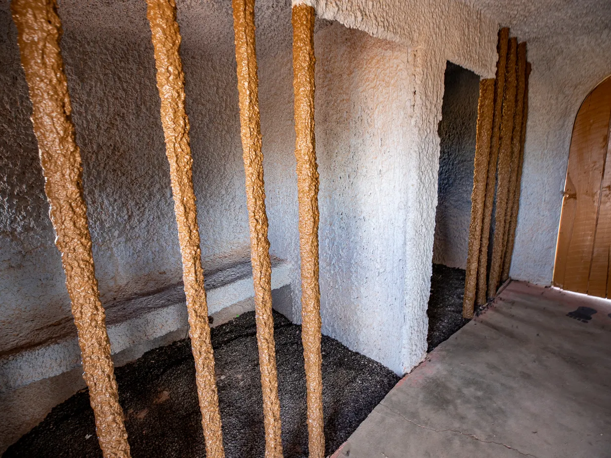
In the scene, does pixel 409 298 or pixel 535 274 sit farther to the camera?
pixel 535 274

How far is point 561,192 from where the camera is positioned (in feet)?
11.8

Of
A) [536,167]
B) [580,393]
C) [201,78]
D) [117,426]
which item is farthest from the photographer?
[536,167]

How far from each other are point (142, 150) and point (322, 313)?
224 cm

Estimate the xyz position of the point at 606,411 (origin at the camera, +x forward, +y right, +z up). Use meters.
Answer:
(2.00, 1.93, -1.17)

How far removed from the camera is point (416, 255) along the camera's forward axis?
2238 millimetres

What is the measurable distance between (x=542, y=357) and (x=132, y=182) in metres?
3.75

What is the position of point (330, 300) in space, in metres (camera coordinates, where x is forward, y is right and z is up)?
(2.86, 0.23, -0.68)

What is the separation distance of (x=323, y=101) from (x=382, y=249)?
132 cm

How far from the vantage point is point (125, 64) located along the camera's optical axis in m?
2.42

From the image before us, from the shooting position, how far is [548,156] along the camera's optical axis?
356 centimetres

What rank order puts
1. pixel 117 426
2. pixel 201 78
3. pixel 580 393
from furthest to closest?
pixel 201 78 → pixel 580 393 → pixel 117 426

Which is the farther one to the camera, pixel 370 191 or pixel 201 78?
pixel 201 78

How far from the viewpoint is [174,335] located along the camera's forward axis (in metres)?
2.97

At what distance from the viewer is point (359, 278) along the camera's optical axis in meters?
2.56

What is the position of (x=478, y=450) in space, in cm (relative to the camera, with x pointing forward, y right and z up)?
(175, 98, -127)

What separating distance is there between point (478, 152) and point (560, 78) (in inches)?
64.9

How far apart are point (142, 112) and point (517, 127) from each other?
3791 mm

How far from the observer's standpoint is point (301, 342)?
2.92 m

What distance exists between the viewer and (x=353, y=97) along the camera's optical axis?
2322 millimetres

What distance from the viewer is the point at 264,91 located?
3048mm

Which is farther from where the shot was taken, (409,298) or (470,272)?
(470,272)

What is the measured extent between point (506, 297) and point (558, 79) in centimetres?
247
